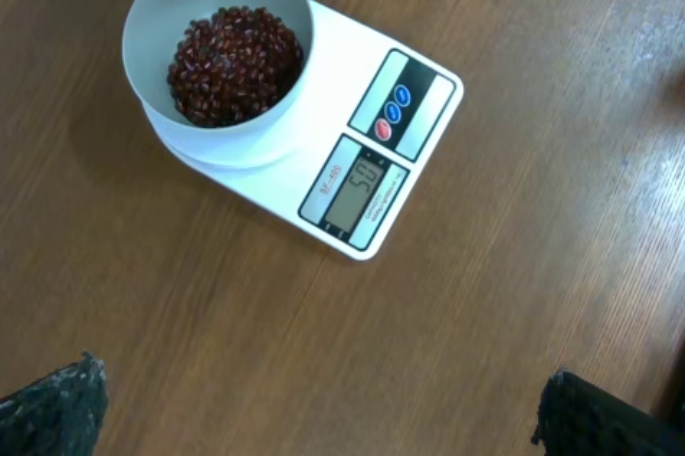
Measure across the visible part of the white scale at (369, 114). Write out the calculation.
True size ≈ 15.4 cm
Opposite edges: (249, 200), (351, 18)
Size in pixels = √((351 - 249)² + (200 - 18)²) = 209 px
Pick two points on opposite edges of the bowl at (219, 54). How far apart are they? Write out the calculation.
True size ≈ 11.9 cm
Opposite edges: (123, 54), (310, 54)
Size in pixels = 310 - 123 = 187 px
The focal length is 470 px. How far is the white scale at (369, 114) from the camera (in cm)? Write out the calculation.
Depth = focal length · true size / size in pixels = 470 · 15.4 / 209 = 34.6 cm
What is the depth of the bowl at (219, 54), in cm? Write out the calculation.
Depth = focal length · true size / size in pixels = 470 · 11.9 / 187 = 29.9 cm
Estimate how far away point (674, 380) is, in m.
0.32
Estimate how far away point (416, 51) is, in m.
0.36
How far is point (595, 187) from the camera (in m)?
0.34
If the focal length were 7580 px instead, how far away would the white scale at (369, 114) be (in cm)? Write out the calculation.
Depth = focal length · true size / size in pixels = 7580 · 15.4 / 209 = 558.5 cm
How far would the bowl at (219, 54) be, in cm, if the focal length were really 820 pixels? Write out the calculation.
Depth = focal length · true size / size in pixels = 820 · 11.9 / 187 = 52.2 cm
